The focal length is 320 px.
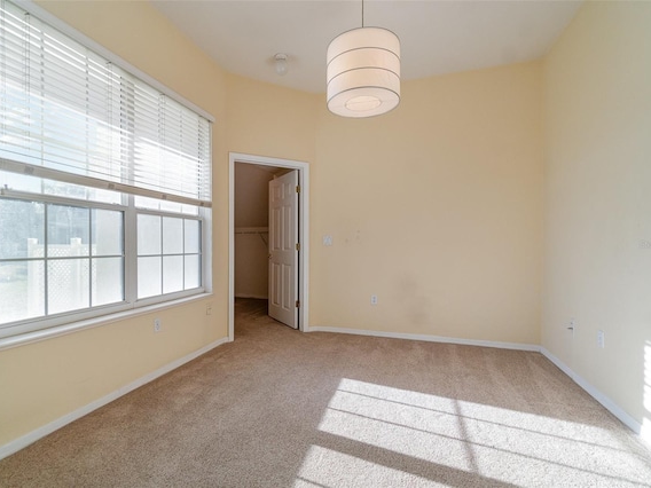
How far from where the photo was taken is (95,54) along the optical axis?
2.15 meters

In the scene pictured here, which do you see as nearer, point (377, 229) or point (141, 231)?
point (141, 231)

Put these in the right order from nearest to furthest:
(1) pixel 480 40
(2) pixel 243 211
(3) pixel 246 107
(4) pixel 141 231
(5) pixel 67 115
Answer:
(5) pixel 67 115 → (4) pixel 141 231 → (1) pixel 480 40 → (3) pixel 246 107 → (2) pixel 243 211

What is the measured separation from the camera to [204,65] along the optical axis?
3256 millimetres

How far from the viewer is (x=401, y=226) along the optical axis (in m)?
3.92

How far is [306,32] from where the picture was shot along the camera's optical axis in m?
2.96

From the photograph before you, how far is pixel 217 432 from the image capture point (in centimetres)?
191

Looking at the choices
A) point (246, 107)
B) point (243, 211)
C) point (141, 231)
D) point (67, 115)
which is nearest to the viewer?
point (67, 115)

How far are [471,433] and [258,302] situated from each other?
4.72 meters

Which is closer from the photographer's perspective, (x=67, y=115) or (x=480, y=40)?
(x=67, y=115)

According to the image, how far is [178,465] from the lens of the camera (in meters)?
1.62

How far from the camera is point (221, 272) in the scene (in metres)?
3.55

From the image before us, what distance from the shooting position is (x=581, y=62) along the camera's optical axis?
2.70m

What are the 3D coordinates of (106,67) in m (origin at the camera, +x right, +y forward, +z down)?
(-1.55, 2.23, -1.25)

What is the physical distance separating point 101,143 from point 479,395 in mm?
3283

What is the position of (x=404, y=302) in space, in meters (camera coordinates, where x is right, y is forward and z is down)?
(0.93, 3.91, 0.71)

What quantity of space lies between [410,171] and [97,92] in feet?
10.2

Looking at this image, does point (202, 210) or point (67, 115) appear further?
point (202, 210)

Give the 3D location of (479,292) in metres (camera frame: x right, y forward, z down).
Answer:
(1.72, 3.69, 0.55)

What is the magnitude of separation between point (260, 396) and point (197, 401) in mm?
443

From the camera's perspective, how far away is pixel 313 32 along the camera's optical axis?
2.96m

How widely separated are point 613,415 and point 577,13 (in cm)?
308

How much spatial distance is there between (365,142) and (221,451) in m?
3.47
